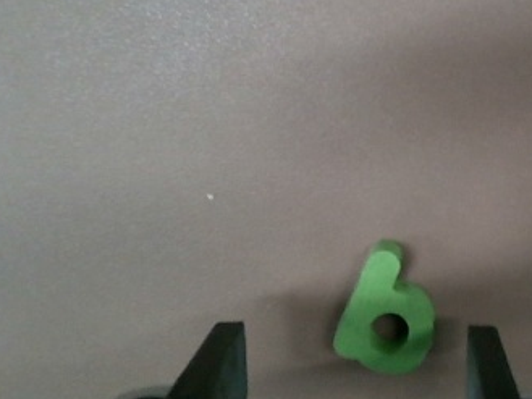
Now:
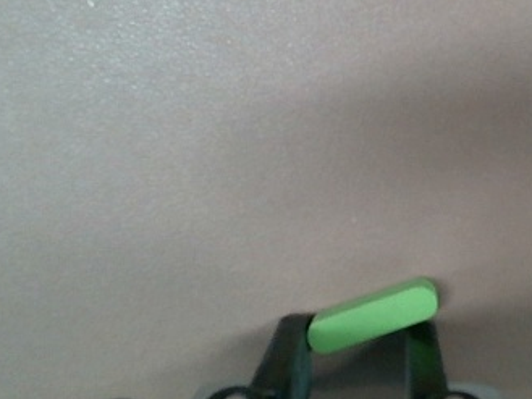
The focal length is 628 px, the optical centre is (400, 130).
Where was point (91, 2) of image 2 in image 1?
[209, 193]
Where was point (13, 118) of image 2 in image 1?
[143, 289]
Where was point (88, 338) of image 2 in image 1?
out of view
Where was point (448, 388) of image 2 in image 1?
on the gripper
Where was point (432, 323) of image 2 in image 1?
on the gripper
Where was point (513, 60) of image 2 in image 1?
out of view
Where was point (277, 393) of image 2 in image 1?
on the gripper
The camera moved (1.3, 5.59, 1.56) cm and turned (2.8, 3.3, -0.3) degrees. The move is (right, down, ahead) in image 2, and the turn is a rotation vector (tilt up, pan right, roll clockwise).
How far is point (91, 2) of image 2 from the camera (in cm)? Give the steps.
Match in image 1: (209, 193)
Lens distortion: small
Corrected for the turn = (209, 193) rotated by (-2.8, -3.3, 0.3) degrees = (167, 225)
Shift in y = 225 - 2 = 223 px
Pixels from centre = 225 - 130 = 95 px
Depth = (focal length * move down - pixels from centre * move ahead) / shift = (628 * 5.59 - 95 * 1.56) / 223 = (3510.52 - 148.2) / 223 = 3362.32 / 223 = 15.1 cm
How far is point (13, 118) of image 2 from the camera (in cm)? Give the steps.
Match in image 1: (143, 289)
Lens distortion: small
Corrected for the turn = (143, 289) rotated by (-2.8, -3.3, 0.3) degrees = (95, 325)
Shift in y = 325 - 118 = 207 px
Pixels from centre = 325 - 130 = 195 px
Depth = (focal length * move down - pixels from centre * move ahead) / shift = (628 * 5.59 - 195 * 1.56) / 207 = (3510.52 - 304.2) / 207 = 3206.32 / 207 = 15.5 cm
